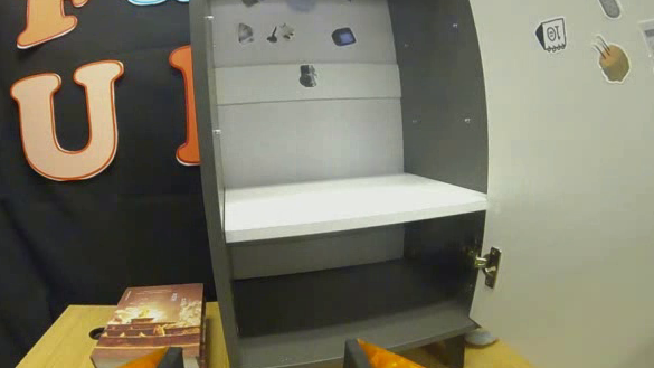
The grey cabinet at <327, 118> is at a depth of 71.6 centimeters.
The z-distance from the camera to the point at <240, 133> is 67.4 centimeters.
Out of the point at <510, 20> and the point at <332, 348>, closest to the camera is the point at <510, 20>.
